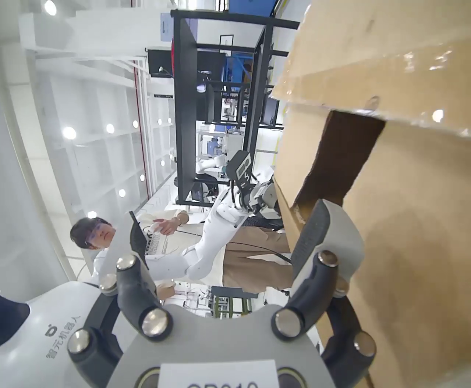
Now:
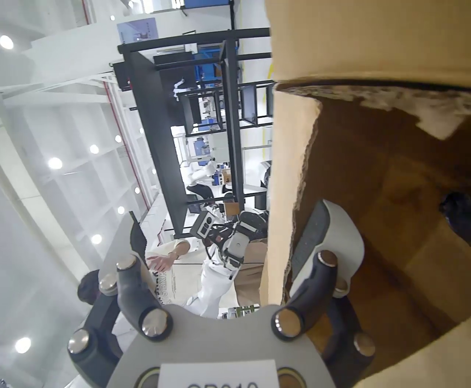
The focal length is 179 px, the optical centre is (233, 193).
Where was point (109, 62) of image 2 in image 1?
[145, 47]
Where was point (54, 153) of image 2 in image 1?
[71, 123]
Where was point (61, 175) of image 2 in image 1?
[72, 145]
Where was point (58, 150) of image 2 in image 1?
[75, 121]
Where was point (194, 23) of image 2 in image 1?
[233, 28]
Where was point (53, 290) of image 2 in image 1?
[38, 255]
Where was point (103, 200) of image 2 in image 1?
[107, 179]
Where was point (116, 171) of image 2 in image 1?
[125, 154]
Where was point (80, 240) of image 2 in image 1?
[76, 212]
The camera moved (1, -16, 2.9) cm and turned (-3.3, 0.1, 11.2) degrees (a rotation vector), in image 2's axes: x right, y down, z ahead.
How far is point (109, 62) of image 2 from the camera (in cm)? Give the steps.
Match in image 1: (145, 47)
Lens distortion: too large to triangulate
Estimated depth ≈ 251.2 cm
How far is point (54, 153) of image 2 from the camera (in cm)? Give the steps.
Match in image 1: (71, 123)
Lens distortion: too large to triangulate
Estimated depth ≈ 328.9 cm
